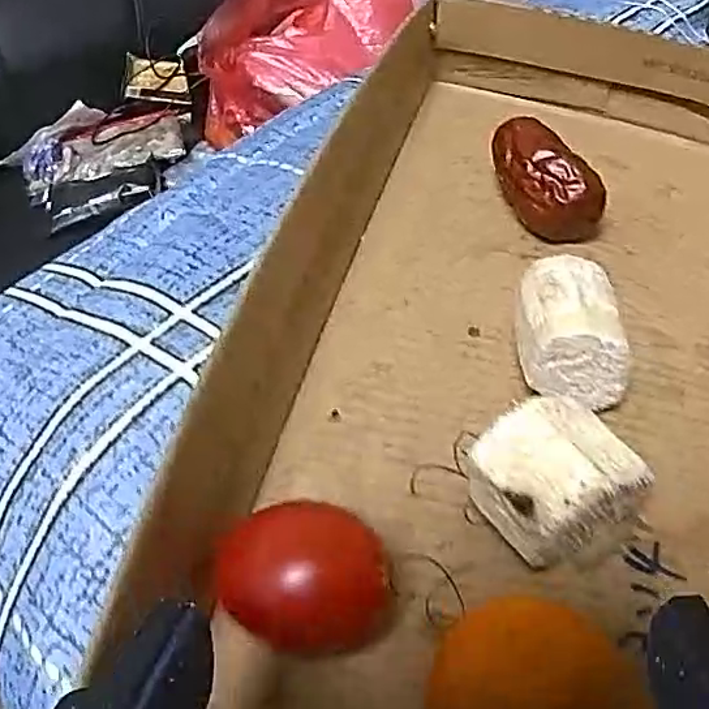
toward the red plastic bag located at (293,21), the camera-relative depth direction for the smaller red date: farther
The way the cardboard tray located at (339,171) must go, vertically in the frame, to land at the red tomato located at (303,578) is down.
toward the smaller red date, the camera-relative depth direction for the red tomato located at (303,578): farther
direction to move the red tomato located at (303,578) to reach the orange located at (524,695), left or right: right
